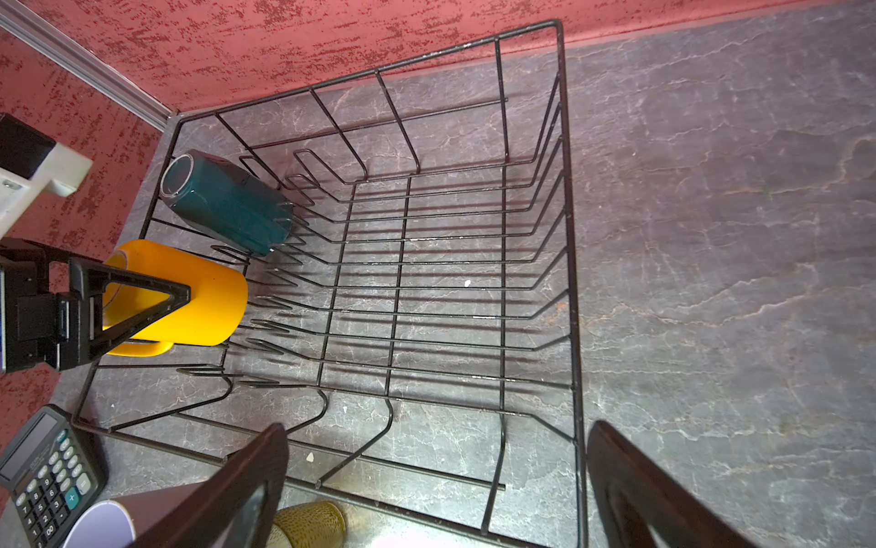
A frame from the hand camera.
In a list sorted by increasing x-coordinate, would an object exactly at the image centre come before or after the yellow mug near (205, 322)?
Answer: after
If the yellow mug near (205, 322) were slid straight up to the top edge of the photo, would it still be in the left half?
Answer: yes
